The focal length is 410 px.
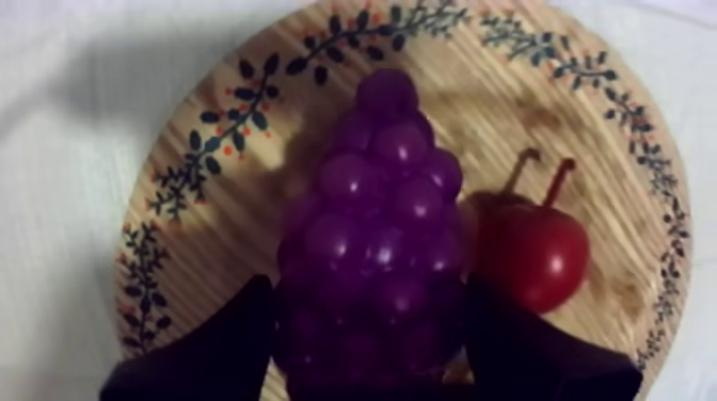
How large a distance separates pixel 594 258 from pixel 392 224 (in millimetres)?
149

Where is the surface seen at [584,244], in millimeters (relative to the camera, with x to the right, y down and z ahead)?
(90, 16, 147)

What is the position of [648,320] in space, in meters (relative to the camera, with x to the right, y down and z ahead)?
(0.183, 0.074, 0.206)

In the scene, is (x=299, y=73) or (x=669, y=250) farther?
(x=669, y=250)

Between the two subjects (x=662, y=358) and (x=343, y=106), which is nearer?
(x=343, y=106)

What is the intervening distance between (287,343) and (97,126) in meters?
0.130

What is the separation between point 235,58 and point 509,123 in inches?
4.90

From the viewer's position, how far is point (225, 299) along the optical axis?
170 millimetres

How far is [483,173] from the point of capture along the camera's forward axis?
0.184 meters

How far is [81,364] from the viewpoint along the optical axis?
0.170 metres

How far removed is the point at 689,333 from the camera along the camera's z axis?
0.230 meters

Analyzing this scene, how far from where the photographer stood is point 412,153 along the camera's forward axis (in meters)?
0.117

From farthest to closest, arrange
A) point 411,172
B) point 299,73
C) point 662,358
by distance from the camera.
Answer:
point 662,358 → point 299,73 → point 411,172

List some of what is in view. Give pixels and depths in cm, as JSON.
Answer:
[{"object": "wooden board", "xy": [213, 140], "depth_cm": 15.8}]

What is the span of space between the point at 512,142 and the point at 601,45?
0.074 metres

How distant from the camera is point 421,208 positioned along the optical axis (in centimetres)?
11.5

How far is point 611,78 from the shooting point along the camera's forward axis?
17.7cm

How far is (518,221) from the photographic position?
155 millimetres
